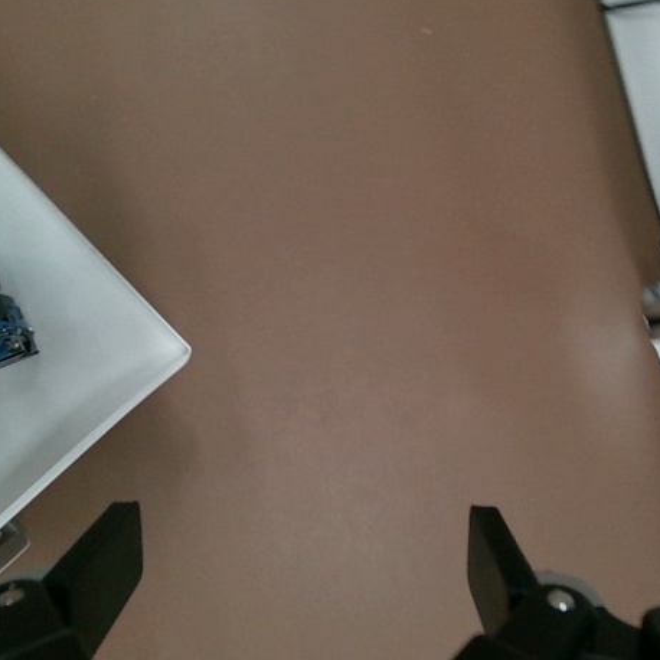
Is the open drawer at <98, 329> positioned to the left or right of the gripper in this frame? Left.
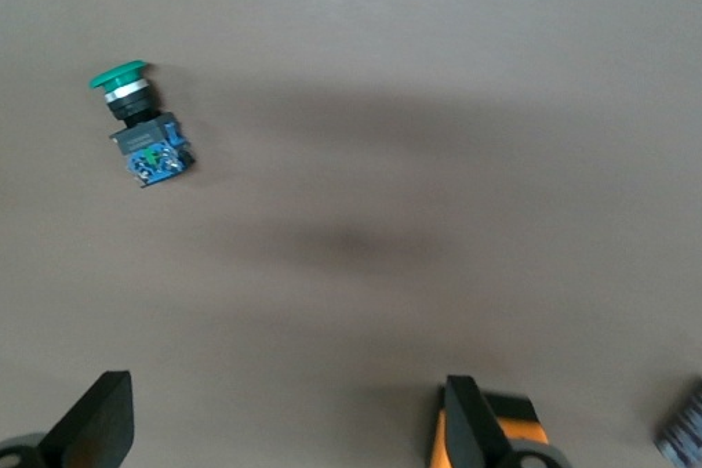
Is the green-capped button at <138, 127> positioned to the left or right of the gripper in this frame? Left.
